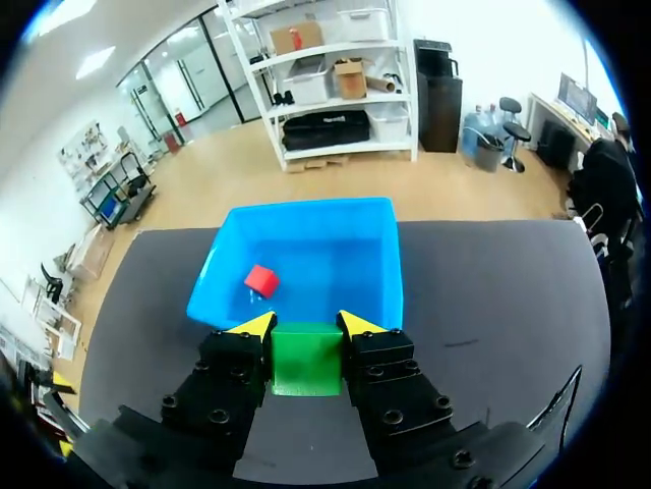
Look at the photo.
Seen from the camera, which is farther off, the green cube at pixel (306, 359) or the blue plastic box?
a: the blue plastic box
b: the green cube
a

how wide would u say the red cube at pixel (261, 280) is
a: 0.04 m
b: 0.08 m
a

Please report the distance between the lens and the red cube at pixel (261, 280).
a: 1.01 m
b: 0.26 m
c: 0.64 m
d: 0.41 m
b

